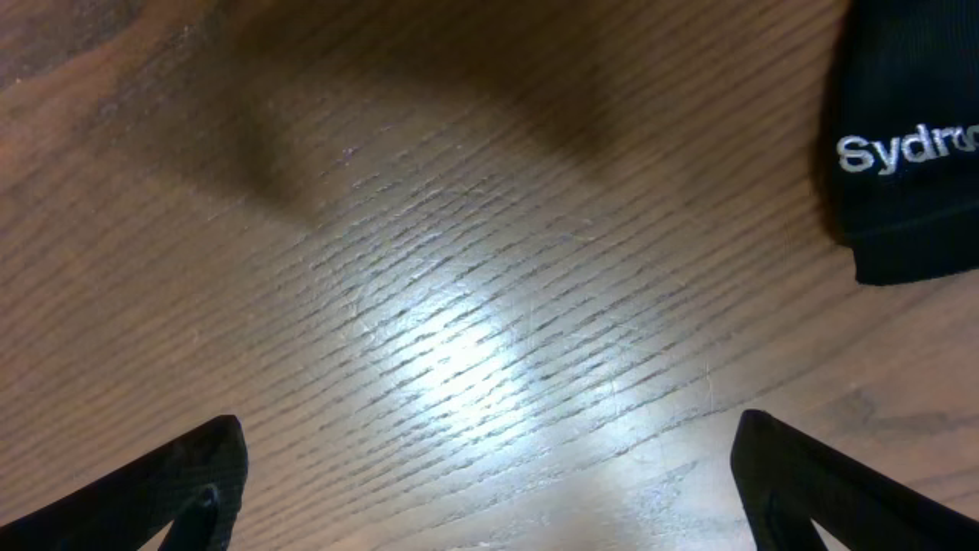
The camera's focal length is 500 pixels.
What direction, left or right, puts the gripper in line with the black garment near <903, 115>? right
Give the up/down error between the gripper's forward axis and the black garment near <903, 115>, measured in the wrist camera view. I need it in m. Positive means up. +0.057
how far ahead along the gripper direction is the black garment near <903, 115>
I need it in m. 0.051
